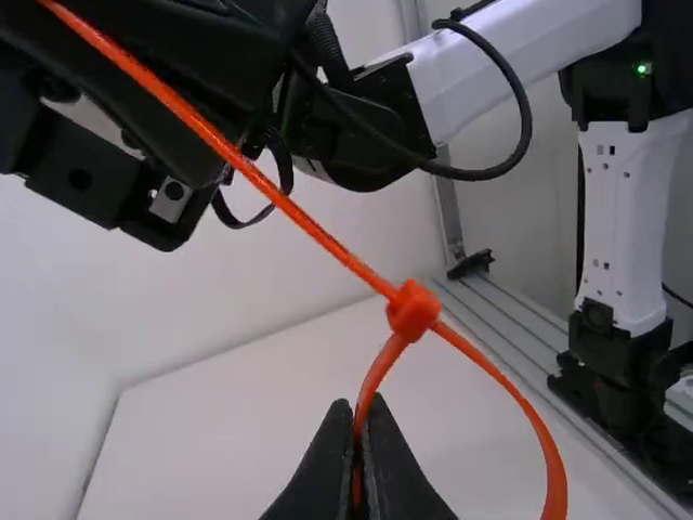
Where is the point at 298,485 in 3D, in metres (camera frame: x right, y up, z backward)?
(-0.008, -0.031, -0.058)

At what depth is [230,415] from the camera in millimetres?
733

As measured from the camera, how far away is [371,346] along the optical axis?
0.814m

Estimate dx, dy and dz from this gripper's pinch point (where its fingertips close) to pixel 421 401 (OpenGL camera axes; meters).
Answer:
(0.100, -0.175, -0.551)

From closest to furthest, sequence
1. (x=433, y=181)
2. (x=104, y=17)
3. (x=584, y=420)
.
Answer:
(x=104, y=17), (x=584, y=420), (x=433, y=181)

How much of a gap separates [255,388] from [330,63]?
687 mm

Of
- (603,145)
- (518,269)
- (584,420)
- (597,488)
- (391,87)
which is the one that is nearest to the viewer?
(391,87)

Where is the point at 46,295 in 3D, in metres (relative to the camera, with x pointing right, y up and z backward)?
(-0.580, -0.058, -0.782)

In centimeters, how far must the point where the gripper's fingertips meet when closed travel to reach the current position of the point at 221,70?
9.0

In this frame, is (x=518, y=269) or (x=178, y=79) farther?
(x=518, y=269)

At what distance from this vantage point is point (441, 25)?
247mm

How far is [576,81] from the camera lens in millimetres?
345

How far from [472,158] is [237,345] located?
66.2 cm

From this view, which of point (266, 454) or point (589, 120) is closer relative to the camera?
point (589, 120)

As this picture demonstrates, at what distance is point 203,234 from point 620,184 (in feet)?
2.354

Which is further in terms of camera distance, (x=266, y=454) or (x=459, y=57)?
(x=266, y=454)

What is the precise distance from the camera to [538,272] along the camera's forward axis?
43.69 inches

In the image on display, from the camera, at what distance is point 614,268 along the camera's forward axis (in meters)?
0.383

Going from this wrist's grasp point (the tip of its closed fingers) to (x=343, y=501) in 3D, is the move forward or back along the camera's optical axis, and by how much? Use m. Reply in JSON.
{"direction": "back", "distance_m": 0.039}

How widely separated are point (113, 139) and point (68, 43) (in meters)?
0.035

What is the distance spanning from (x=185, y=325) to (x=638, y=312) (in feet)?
2.661

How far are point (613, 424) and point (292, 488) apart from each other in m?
0.522

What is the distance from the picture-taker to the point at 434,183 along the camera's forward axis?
90.4 centimetres

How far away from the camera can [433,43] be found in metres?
0.238

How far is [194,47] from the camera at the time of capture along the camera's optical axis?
100 millimetres

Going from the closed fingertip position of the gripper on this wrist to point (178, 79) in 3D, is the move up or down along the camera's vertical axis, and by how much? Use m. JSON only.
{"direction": "up", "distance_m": 0.080}

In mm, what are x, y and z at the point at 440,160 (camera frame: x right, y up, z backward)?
(178, 218, -892)
